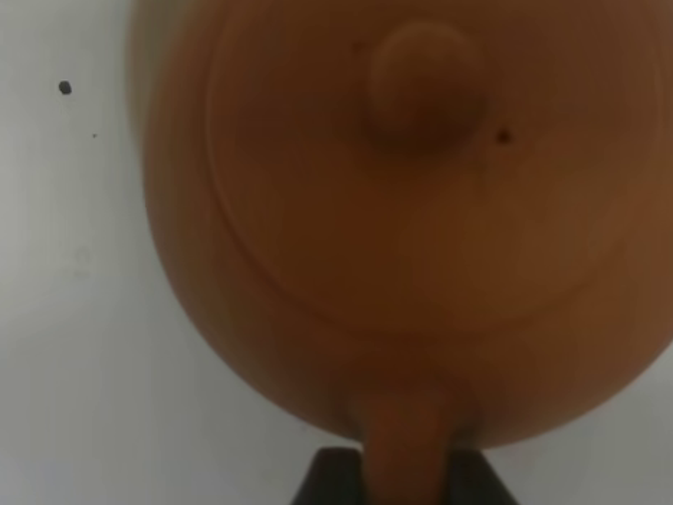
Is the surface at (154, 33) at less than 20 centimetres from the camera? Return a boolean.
true
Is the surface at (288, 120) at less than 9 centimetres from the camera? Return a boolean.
false
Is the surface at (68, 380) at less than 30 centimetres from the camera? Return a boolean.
true
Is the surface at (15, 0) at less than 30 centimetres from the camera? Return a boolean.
true
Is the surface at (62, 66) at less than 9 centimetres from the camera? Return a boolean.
false
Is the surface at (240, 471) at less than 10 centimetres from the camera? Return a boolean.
false
